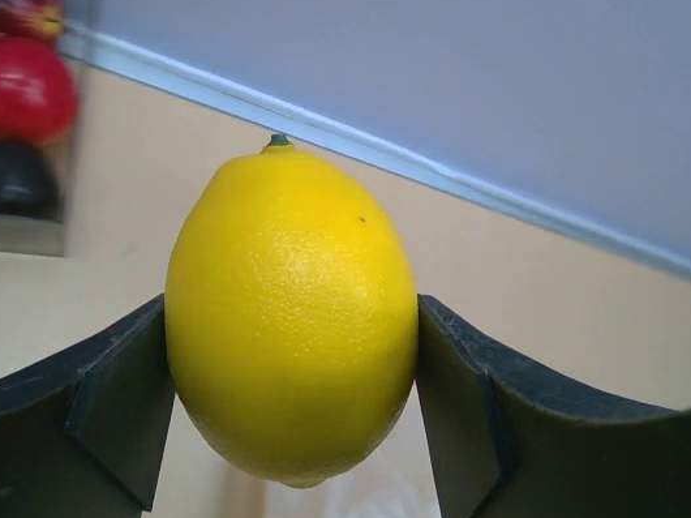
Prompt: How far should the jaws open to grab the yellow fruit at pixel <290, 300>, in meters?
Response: 0.07 meters.

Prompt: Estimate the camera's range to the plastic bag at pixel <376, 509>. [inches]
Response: 17 inches.

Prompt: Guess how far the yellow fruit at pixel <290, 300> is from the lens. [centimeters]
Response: 11 centimeters.

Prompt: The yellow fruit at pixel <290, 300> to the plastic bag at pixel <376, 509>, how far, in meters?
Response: 0.38 meters.

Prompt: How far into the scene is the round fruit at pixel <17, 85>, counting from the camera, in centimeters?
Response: 35 centimeters.

